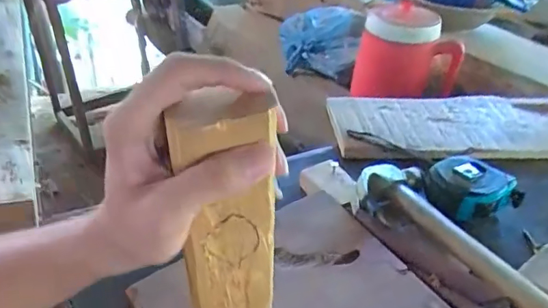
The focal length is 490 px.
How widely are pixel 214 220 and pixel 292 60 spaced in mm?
1014

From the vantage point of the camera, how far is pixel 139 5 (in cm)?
186.0

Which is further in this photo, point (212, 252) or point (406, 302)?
point (406, 302)

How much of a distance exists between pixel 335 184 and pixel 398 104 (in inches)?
8.64

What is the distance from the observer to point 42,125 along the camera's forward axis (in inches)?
82.08

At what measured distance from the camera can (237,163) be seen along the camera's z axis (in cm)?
23.5

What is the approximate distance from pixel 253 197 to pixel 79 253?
0.108 m

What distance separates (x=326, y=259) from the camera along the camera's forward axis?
456mm

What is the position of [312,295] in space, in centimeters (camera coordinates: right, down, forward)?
(3.2, 11.9, 40.6)

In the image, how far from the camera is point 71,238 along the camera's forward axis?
27.9 centimetres

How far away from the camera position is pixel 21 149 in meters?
0.430

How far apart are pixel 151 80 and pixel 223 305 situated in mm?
153

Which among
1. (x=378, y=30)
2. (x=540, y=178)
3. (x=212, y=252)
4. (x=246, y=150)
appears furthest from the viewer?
(x=378, y=30)

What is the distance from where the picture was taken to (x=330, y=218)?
492 millimetres

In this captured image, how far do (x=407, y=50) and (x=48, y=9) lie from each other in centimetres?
126.0

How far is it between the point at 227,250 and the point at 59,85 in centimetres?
226.1

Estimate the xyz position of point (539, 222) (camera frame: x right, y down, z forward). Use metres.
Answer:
(0.286, 0.076, 0.548)

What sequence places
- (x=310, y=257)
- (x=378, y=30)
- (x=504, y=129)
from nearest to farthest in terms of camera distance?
(x=310, y=257), (x=504, y=129), (x=378, y=30)

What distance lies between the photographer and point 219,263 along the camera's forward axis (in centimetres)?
28.5

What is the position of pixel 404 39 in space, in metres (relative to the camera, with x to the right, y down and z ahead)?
(0.255, -0.223, 1.015)

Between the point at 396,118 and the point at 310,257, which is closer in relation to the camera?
the point at 310,257

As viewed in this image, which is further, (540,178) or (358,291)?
(540,178)

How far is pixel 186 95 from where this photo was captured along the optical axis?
0.239 m
